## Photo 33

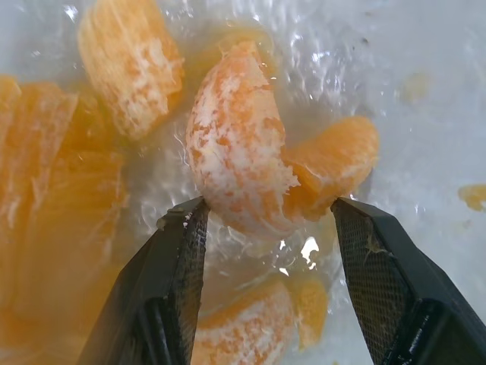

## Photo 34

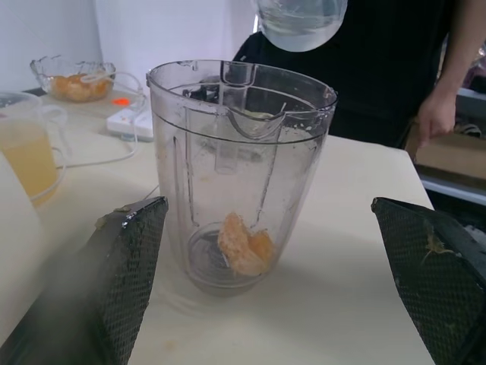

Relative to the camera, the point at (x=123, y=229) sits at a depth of 0.066 m.
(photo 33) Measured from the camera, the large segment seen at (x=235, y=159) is 0.083 m away.
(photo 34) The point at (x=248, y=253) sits 0.230 m from the camera.
